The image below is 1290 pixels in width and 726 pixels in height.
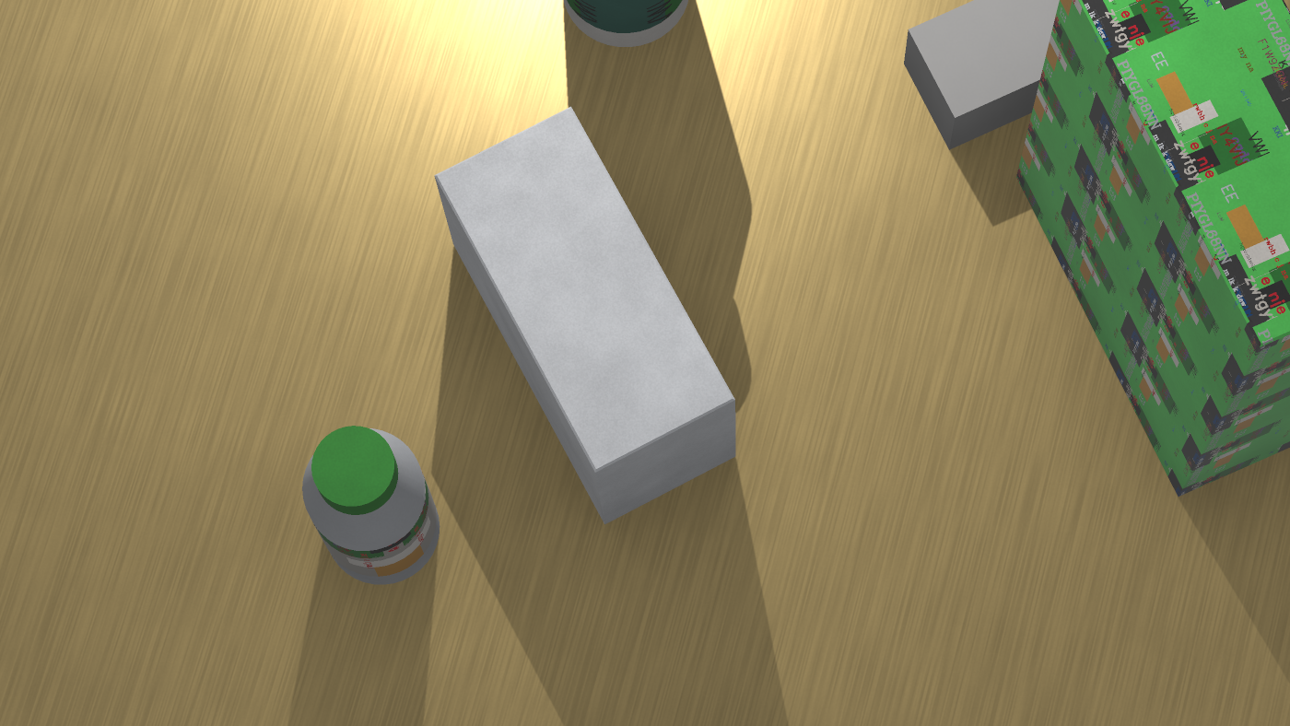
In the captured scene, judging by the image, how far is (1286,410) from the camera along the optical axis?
3.771ft

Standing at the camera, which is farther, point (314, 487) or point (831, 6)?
point (831, 6)

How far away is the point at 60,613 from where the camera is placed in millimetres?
1221

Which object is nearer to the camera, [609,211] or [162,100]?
[609,211]

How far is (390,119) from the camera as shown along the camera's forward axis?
1275mm

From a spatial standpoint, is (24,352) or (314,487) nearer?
(314,487)

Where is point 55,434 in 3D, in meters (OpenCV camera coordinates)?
(-0.232, 0.028, 1.242)

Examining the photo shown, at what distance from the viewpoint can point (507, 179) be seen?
1.178m

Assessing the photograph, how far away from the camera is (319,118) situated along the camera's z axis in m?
1.276

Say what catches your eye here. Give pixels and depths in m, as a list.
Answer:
- bottle [371, 505]: 1.134 m

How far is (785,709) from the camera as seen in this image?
3.943 feet

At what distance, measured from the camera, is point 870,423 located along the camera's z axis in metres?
1.233

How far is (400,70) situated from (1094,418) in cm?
31.3

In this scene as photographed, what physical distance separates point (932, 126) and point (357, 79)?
0.766 feet

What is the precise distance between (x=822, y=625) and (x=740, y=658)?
3.4 centimetres

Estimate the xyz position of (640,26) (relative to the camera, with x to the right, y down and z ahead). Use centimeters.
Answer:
(-0.2, -13.5, 126.1)

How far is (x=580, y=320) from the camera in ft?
3.811

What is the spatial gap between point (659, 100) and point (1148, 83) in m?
0.274
